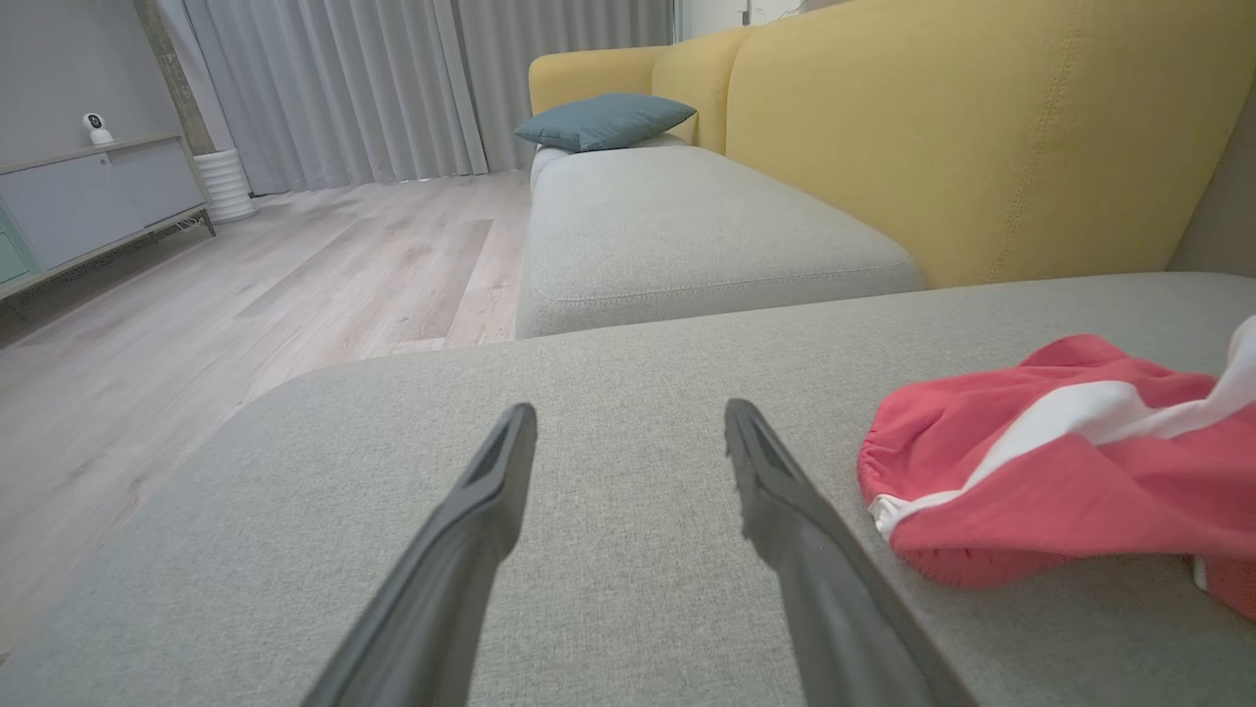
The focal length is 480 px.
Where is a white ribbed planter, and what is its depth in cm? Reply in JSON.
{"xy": [220, 165], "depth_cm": 252.7}
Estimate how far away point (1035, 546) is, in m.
0.156
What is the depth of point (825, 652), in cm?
6.1
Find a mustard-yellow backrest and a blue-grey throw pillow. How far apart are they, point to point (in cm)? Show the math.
Mustard-yellow backrest: at (1009, 126), depth ≈ 54.1 cm
Blue-grey throw pillow: at (608, 121), depth ≈ 153.8 cm
Difference in the image plane ≈ 73.4 cm
Depth difference = 153.8 − 54.1 = 99.7 cm
Total distance = √(difference in the image plane² + depth difference²) = √(73.4² + 99.7²) = 123.8 cm
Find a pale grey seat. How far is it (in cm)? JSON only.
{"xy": [202, 620], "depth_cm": 21.5}
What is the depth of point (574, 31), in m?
3.096
